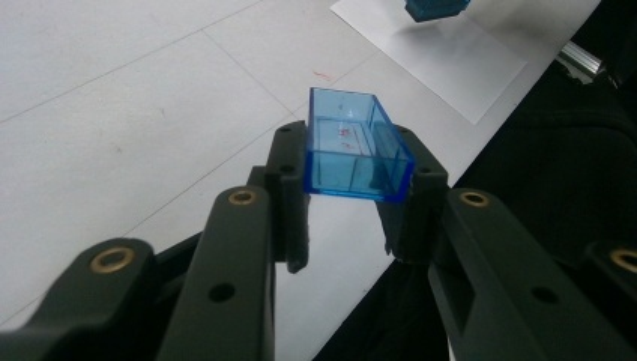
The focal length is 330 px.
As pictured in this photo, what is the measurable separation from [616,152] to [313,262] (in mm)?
233

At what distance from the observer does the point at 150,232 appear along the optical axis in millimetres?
164

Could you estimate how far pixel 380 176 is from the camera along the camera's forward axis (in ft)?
0.306

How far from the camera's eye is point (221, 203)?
3.09 inches

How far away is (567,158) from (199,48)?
0.280 m

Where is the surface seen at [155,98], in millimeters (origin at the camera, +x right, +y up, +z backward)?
(-99, 50, -197)

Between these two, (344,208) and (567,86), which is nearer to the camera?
(344,208)

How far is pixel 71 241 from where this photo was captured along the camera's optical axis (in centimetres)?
15.5

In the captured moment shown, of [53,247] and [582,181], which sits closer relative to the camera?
[53,247]

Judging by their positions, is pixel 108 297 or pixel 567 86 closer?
pixel 108 297

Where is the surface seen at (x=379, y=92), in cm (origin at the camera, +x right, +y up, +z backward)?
(4.4, 6.5, -23.9)

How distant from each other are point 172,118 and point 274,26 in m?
0.108

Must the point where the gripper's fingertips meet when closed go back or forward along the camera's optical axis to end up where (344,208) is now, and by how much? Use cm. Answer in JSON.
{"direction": "forward", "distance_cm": 8.6}

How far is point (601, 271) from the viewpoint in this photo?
0.199ft

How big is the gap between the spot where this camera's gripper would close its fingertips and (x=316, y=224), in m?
0.083

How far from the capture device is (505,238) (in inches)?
2.68

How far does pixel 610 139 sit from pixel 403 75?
0.159 meters

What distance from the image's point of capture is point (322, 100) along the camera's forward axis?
136mm

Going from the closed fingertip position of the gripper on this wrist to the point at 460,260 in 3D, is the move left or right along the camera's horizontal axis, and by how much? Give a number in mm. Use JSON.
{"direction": "right", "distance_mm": 27}

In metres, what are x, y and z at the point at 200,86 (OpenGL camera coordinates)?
(-0.076, 0.060, -0.208)

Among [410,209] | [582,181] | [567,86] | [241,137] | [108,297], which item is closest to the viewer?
[108,297]

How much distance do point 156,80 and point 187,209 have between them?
8.9 centimetres

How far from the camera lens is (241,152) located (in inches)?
7.64

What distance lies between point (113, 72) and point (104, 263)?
18.2 centimetres

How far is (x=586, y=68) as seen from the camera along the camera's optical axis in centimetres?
130.3

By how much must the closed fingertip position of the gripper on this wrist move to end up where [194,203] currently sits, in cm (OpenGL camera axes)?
(-7.1, -1.7, -6.7)

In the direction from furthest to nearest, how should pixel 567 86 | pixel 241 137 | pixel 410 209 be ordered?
1. pixel 567 86
2. pixel 241 137
3. pixel 410 209
